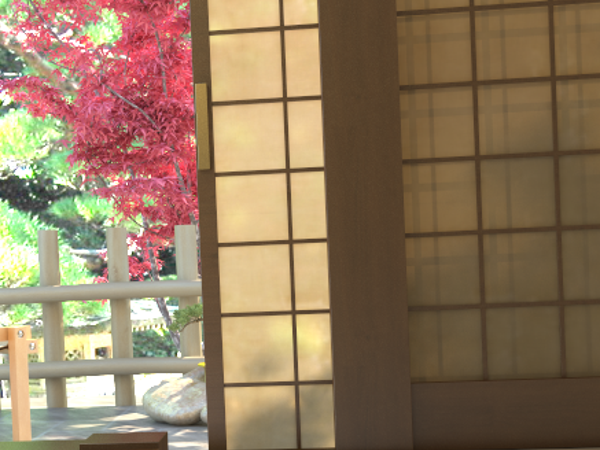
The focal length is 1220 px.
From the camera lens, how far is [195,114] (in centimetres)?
433

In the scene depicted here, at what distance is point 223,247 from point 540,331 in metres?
1.11

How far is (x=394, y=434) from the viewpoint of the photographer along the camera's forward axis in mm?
4101

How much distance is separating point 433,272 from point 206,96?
990 millimetres

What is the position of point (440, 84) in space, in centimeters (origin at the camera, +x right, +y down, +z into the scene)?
(46, -47, 423)

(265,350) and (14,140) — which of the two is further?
(14,140)

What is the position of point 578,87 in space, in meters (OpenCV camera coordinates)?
(0.91, -0.45, 4.24)

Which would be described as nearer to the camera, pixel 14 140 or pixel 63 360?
pixel 63 360

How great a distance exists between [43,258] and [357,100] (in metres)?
3.27

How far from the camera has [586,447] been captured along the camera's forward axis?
406 cm

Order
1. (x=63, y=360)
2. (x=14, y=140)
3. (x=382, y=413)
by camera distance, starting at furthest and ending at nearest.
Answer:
(x=14, y=140) > (x=63, y=360) > (x=382, y=413)

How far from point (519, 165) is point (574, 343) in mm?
625

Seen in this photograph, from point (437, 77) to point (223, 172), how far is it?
2.61 feet

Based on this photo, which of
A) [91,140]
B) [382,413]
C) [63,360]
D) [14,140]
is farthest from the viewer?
[14,140]

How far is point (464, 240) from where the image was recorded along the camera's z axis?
422 cm

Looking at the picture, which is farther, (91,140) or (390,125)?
(91,140)

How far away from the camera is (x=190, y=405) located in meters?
5.83

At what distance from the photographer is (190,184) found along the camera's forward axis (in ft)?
26.9

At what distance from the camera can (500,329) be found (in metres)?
4.21

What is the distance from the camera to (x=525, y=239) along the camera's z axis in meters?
4.22

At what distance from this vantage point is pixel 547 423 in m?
4.15

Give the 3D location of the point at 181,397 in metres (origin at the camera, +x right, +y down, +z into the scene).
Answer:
(-0.58, 0.85, 5.96)

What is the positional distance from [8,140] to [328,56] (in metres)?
6.67
